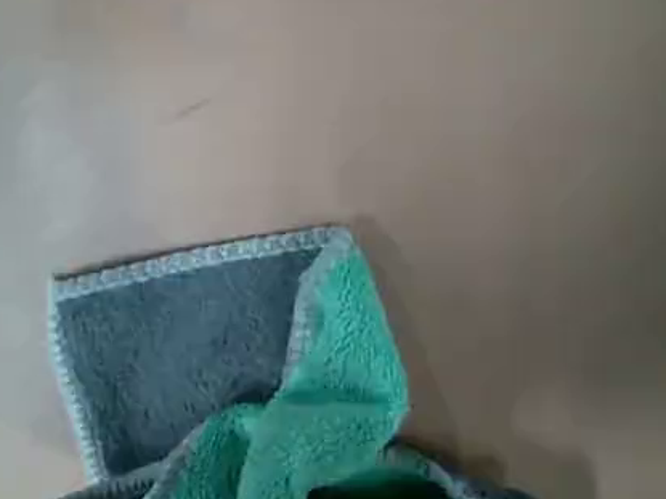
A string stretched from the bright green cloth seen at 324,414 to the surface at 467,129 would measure 7 cm.
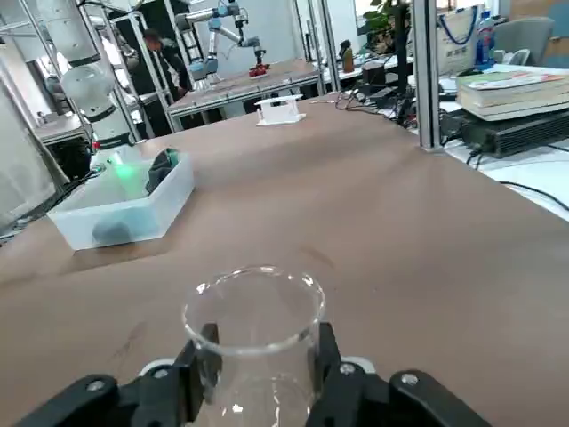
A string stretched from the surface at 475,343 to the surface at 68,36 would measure 133 cm.
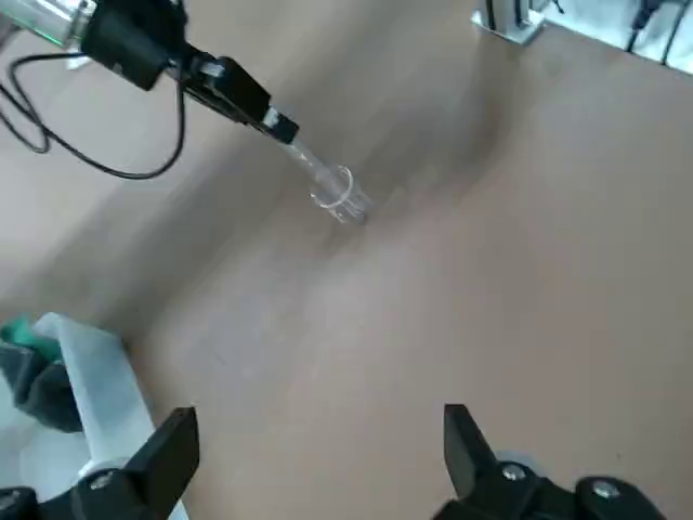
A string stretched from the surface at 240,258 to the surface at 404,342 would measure 24 cm.
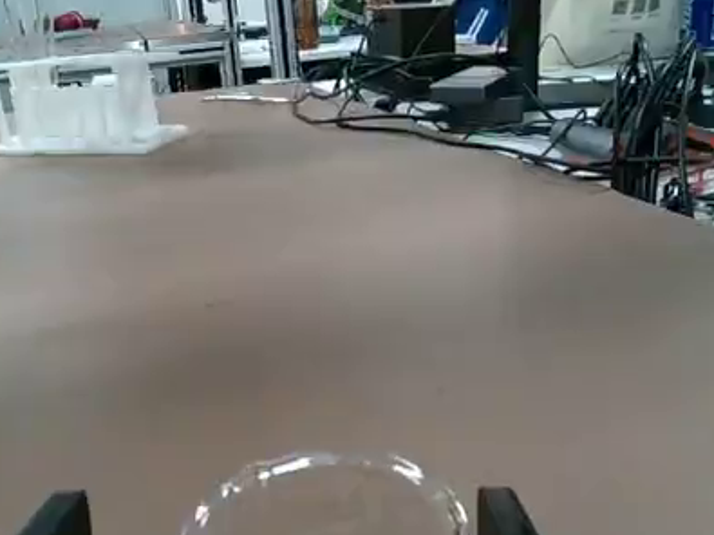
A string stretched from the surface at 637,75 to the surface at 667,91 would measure 4 cm.
